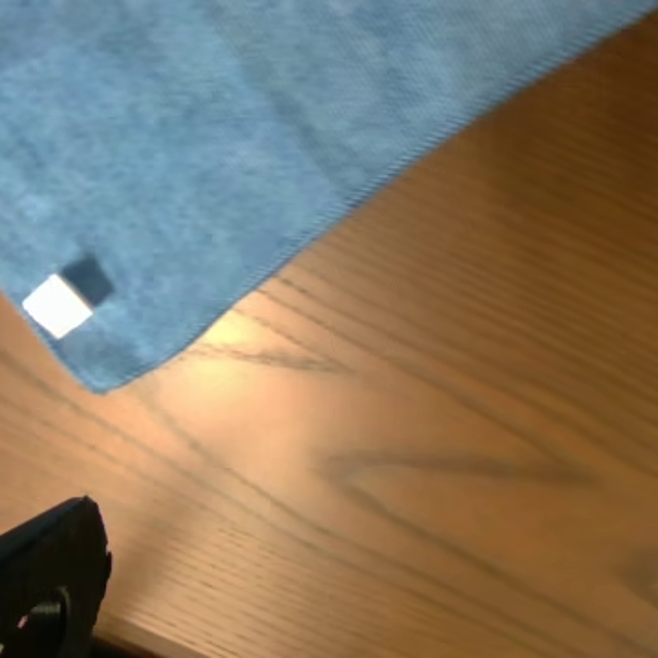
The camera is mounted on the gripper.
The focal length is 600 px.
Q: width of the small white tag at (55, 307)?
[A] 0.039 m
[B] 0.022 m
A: [B]
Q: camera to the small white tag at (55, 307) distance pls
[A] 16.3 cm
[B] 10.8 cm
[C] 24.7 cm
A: [C]
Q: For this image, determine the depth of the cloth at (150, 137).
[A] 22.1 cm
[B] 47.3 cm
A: [A]
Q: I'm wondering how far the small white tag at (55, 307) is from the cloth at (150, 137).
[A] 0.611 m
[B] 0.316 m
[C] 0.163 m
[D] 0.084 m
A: [D]
